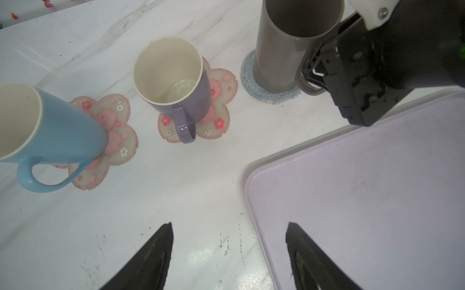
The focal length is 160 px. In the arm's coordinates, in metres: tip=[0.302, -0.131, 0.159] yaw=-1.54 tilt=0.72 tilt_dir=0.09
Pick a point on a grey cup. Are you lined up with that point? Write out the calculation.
Grey cup: at (281, 47)
Spot straight below the gripper: (235, 204)
Offset right in the image: about 0.054 m
Offset up in the image: about 0.161 m
Image right, in the arm's axes = (cos(yaw), sin(yaw)) = (cos(-1.54), sin(-1.54)) = (0.031, -1.000)
Image up, in the arm's axes = (-sin(yaw), cos(yaw)) = (1.000, 0.031)
Move = offset right * image right + offset up * image up = 0.054 * (0.031, -1.000) + 0.161 * (1.000, 0.031) = (0.163, -0.049) m
New position = tip + move = (0.302, -0.131) + (0.163, -0.049) = (0.465, -0.180) m
Length of the move = sqrt(0.163^2 + (-0.049)^2) = 0.170 m
Lined up (within 0.02 m)? 0.170 >= 0.02, so no
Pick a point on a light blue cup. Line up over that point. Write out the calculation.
Light blue cup: at (49, 133)
Spot straight below the gripper: (235, 204)
Offset right in the image: about -0.200 m
Offset up in the image: about 0.077 m
Image right, in the arm's axes = (cos(yaw), sin(yaw)) = (cos(-1.54), sin(-1.54)) = (0.031, -1.000)
Image up, in the arm's axes = (-sin(yaw), cos(yaw)) = (1.000, 0.031)
Move = offset right * image right + offset up * image up = -0.200 * (0.031, -1.000) + 0.077 * (1.000, 0.031) = (0.071, 0.202) m
New position = tip + move = (0.302, -0.131) + (0.071, 0.202) = (0.373, 0.071) m
Length of the move = sqrt(0.071^2 + 0.202^2) = 0.214 m
Already lined up (within 0.02 m)? 0.214 >= 0.02, so no
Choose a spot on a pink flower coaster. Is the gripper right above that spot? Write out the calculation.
Pink flower coaster: at (212, 126)
Spot straight below the gripper: (235, 204)
Offset right in the image: about -0.037 m
Offset up in the image: about 0.114 m
Image right, in the arm's axes = (cos(yaw), sin(yaw)) = (cos(-1.54), sin(-1.54)) = (0.031, -1.000)
Image up, in the arm's axes = (-sin(yaw), cos(yaw)) = (1.000, 0.031)
Move = offset right * image right + offset up * image up = -0.037 * (0.031, -1.000) + 0.114 * (1.000, 0.031) = (0.113, 0.041) m
New position = tip + move = (0.302, -0.131) + (0.113, 0.041) = (0.415, -0.090) m
Length of the move = sqrt(0.113^2 + 0.041^2) = 0.120 m
Lined up (within 0.02 m)? 0.120 >= 0.02, so no
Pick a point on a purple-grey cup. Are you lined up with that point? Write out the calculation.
Purple-grey cup: at (172, 83)
Spot straight below the gripper: (235, 204)
Offset right in the image: about -0.102 m
Offset up in the image: about 0.179 m
Image right, in the arm's axes = (cos(yaw), sin(yaw)) = (cos(-1.54), sin(-1.54)) = (0.031, -1.000)
Image up, in the arm's axes = (-sin(yaw), cos(yaw)) = (1.000, 0.031)
Move = offset right * image right + offset up * image up = -0.102 * (0.031, -1.000) + 0.179 * (1.000, 0.031) = (0.176, 0.108) m
New position = tip + move = (0.302, -0.131) + (0.176, 0.108) = (0.478, -0.023) m
Length of the move = sqrt(0.176^2 + 0.108^2) = 0.206 m
Lined up (within 0.02 m)? 0.206 >= 0.02, so no
